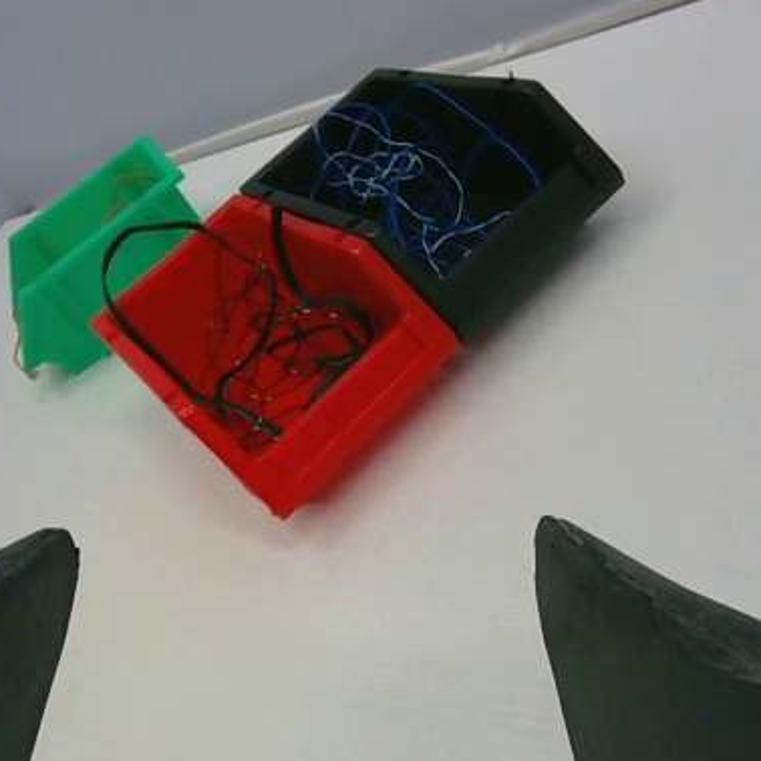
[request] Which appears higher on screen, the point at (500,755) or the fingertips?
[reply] the fingertips
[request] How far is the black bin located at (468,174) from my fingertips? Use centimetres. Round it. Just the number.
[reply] 38
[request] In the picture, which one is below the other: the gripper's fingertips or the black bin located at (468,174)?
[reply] the gripper's fingertips
